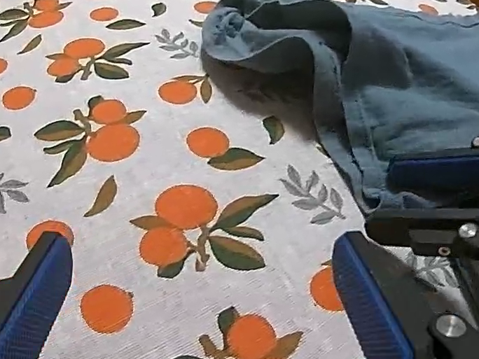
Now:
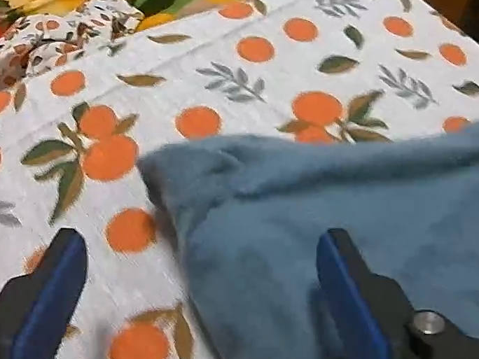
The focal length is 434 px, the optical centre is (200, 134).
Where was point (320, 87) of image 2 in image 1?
out of view
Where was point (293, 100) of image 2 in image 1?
out of view
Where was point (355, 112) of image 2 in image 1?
out of view
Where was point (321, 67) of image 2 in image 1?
out of view
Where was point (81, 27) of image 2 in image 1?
out of view
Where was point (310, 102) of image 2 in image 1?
out of view
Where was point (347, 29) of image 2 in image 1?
out of view
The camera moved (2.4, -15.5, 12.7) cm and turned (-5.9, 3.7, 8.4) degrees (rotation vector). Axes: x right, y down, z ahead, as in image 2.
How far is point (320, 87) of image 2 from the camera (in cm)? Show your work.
Same point in image 1: out of view, so can't triangulate
Estimated depth ~ 19.2 cm
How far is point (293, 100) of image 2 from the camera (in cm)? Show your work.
Same point in image 1: out of view, so can't triangulate
Estimated depth ~ 18.7 cm
